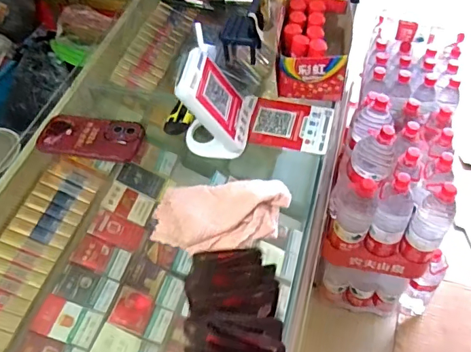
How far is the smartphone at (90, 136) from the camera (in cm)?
74.9
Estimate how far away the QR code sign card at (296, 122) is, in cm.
78.9
